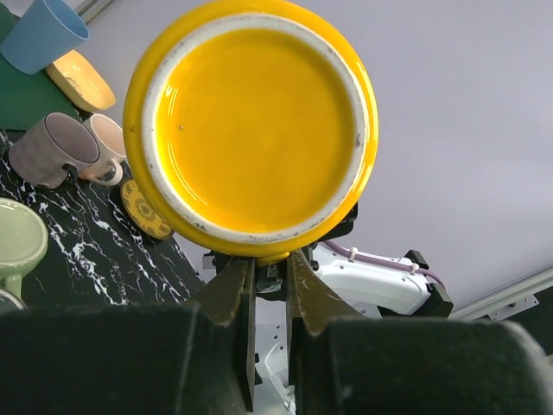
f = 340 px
Horizontally speaking, does the grey mug at pixel (58, 149) need to move left or right to be in the middle of the image? Return JSON.
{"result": "right"}
Given a 0.061 m finger opening, is the grey mug at pixel (58, 149) too wide? Return JSON.
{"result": true}
which way does the yellow mug at pixel (251, 121) need to move to get to the grey mug at pixel (58, 149)? left or right? Return JSON.
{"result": "left"}
Is the grey mug at pixel (58, 149) supposed to come closer to the camera or go farther from the camera to get to the yellow mug at pixel (251, 121)? Return JSON.
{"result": "closer"}
